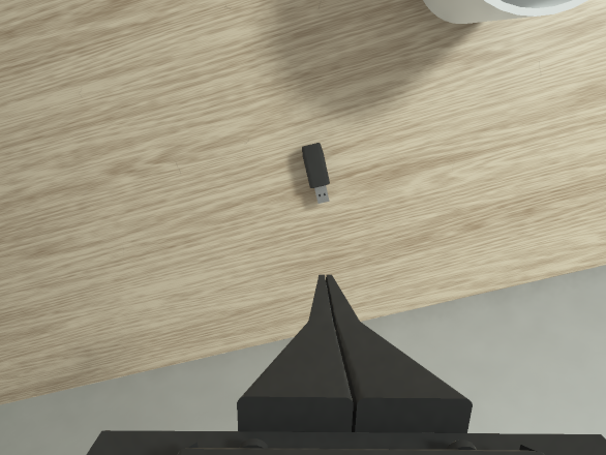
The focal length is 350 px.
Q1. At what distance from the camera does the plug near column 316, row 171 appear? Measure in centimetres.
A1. 23.7

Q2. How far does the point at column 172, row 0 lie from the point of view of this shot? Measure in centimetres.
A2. 21.7

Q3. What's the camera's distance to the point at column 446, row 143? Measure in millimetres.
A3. 244

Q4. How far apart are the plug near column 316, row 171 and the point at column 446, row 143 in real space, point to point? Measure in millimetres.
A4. 91

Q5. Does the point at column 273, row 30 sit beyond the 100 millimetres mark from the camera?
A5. Yes.

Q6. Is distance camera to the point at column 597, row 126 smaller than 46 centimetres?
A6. Yes.

